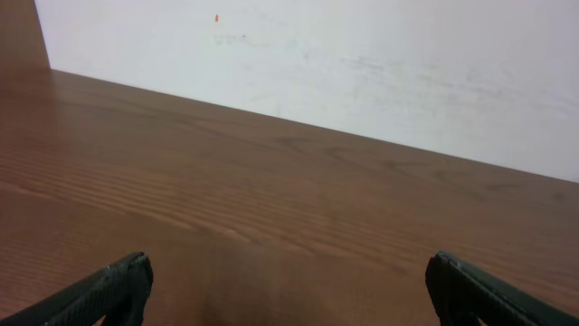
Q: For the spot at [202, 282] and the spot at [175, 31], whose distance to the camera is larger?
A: the spot at [175, 31]
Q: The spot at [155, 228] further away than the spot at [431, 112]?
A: no
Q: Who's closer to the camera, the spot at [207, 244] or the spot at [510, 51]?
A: the spot at [207, 244]
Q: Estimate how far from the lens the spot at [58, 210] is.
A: 30.7 centimetres
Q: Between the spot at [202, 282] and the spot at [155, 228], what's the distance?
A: 8.5 centimetres
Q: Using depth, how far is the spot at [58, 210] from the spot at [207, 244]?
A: 16.3 centimetres
